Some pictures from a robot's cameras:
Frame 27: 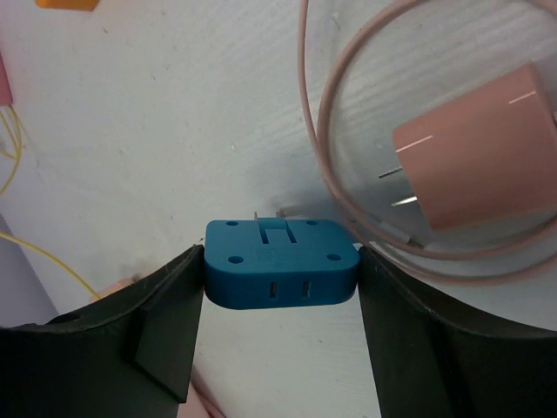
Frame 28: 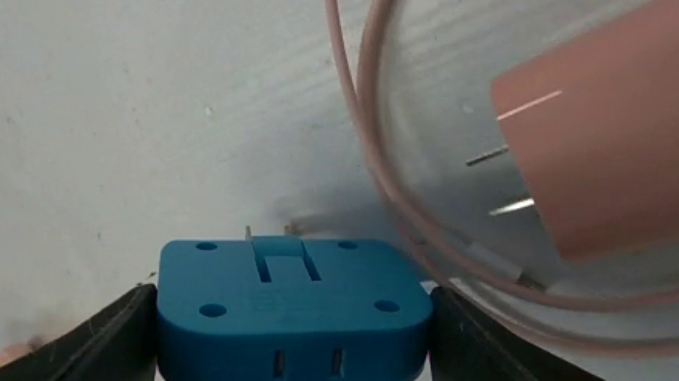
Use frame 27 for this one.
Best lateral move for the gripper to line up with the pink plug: right.
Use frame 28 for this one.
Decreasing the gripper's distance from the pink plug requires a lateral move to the right.
